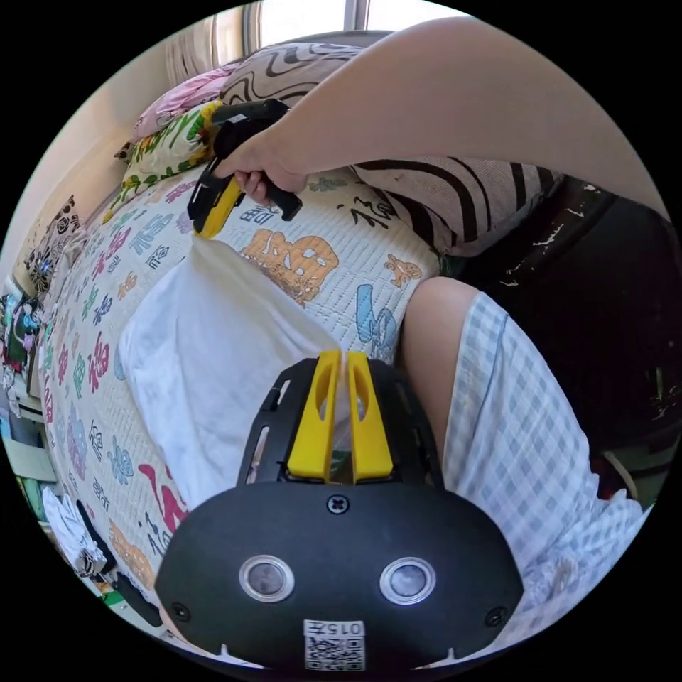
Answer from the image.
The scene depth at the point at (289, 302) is 0.244 m.
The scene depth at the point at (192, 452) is 0.184 m.
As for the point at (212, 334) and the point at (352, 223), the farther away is the point at (352, 223).
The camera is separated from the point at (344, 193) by 0.348 m.
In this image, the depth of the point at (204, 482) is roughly 0.174 m.
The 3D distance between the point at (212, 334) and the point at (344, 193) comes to 0.372 m.
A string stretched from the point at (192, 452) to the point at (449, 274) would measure 0.485 m.
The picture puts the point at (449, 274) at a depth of 0.322 m.
